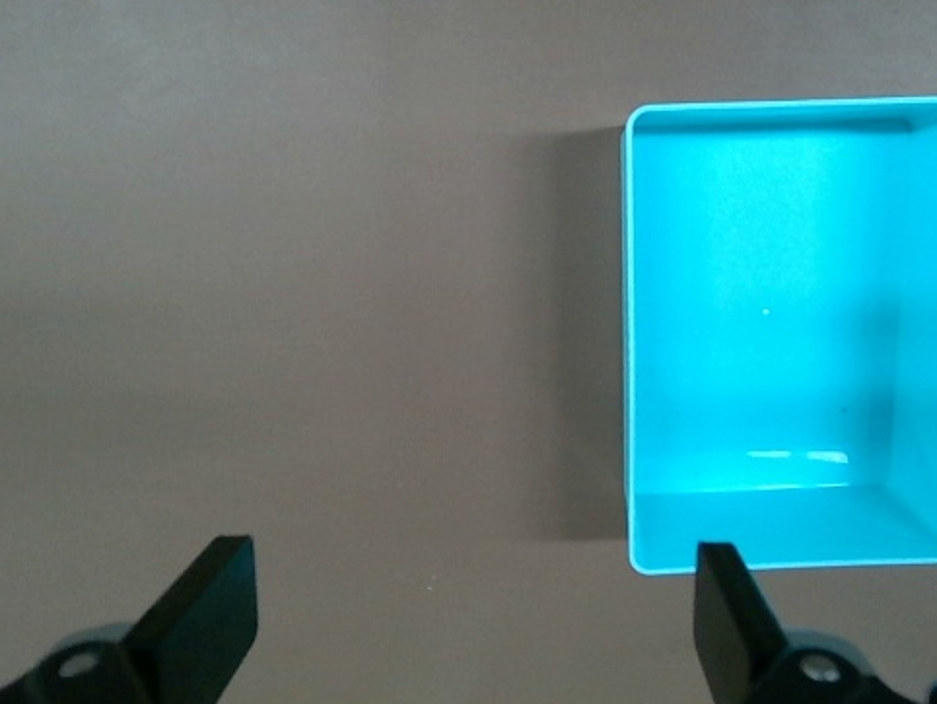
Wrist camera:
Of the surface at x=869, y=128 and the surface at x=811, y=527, the surface at x=811, y=527 is higher.
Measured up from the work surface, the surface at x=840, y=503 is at 2 cm.
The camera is 58 cm above the work surface.
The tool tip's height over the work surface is 43 cm.
